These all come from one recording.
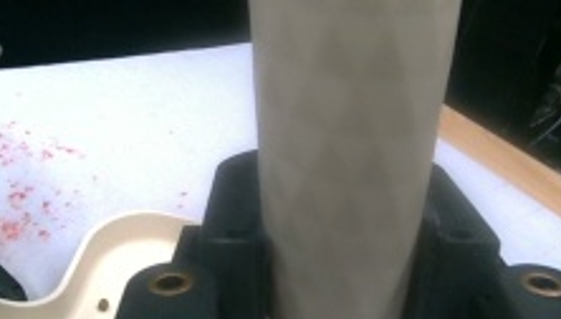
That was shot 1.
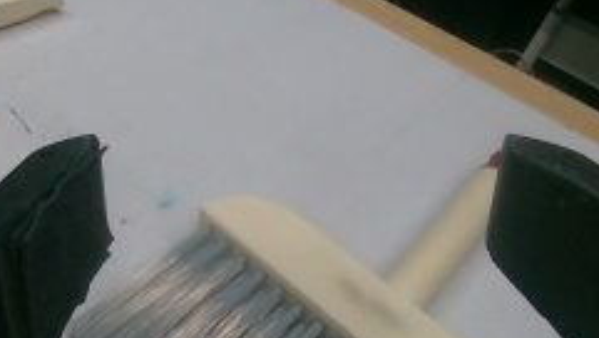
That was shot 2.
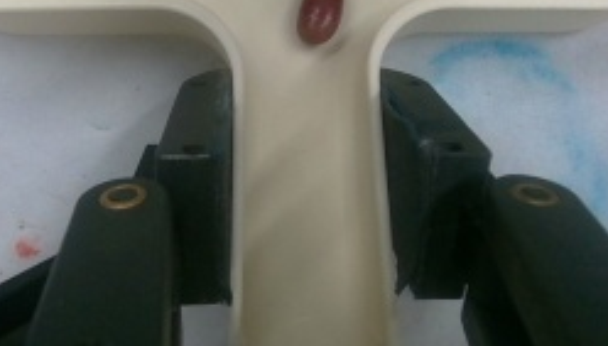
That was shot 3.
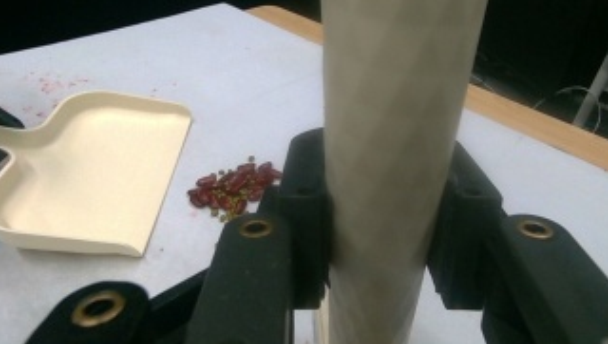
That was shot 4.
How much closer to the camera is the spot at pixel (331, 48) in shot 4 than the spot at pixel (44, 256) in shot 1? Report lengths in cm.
20.0
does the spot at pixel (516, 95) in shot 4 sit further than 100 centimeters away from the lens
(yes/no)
Yes.
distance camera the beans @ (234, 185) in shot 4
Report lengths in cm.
33.9
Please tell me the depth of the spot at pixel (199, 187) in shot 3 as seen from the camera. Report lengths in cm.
6.1
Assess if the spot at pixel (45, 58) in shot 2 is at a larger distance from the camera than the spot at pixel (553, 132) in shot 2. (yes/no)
No.
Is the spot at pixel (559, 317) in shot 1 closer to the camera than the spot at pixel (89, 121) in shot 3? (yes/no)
Yes.
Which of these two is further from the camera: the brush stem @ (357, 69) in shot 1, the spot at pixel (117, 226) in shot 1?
spot at pixel (117, 226) in shot 1
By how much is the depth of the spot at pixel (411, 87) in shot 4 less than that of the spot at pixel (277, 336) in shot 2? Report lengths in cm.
12.9
